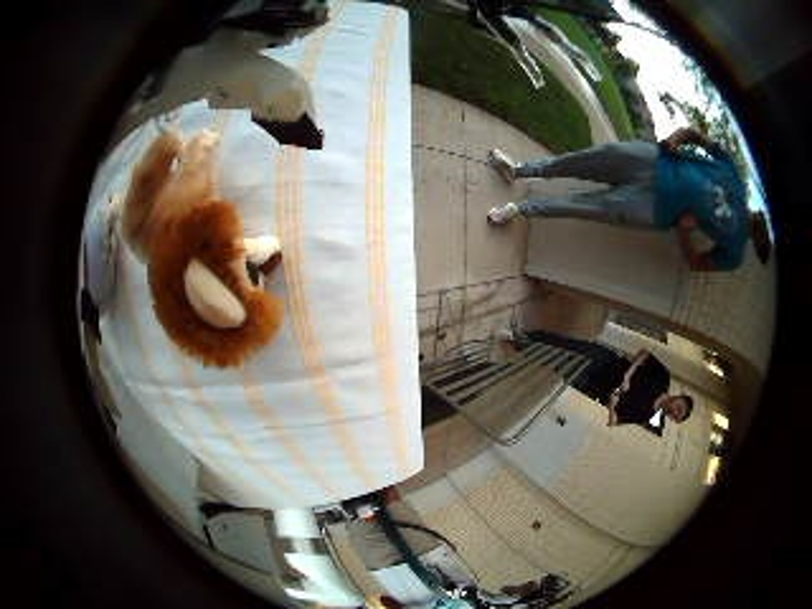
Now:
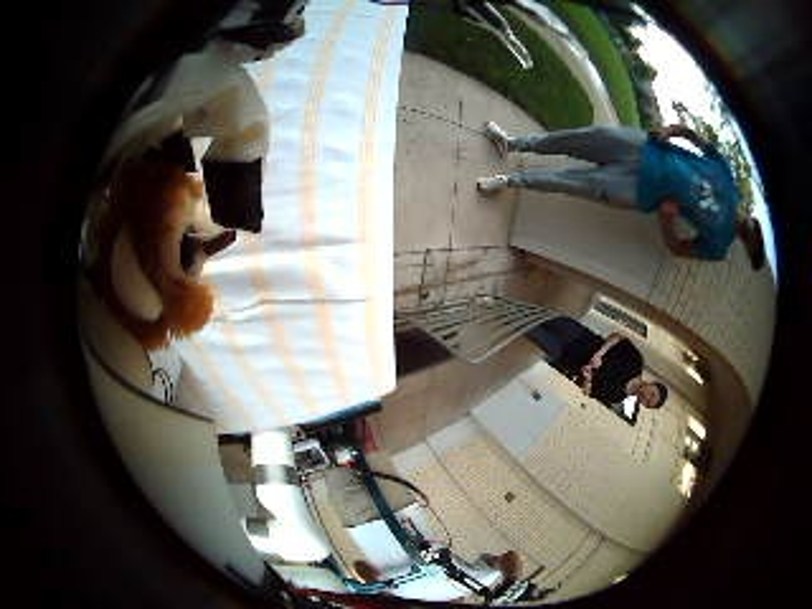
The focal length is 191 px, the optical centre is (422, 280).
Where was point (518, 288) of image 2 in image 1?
[536, 314]
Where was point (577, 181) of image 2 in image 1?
[591, 205]
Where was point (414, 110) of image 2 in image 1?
[418, 146]
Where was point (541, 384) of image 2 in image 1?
[565, 409]
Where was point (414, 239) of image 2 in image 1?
[428, 281]
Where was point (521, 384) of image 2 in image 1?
[544, 412]
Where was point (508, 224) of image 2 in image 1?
[522, 253]
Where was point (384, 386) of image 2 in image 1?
[409, 470]
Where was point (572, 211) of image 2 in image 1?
[586, 234]
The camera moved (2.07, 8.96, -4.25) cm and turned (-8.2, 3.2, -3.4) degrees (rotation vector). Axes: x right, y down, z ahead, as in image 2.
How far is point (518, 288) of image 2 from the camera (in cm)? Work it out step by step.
In image 1: (536, 314)
Lens distortion: too large to triangulate
Depth by eye ≈ 195.2 cm
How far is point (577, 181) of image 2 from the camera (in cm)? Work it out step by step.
In image 1: (591, 205)
Lens distortion: too large to triangulate
Depth by eye ≈ 73.9 cm
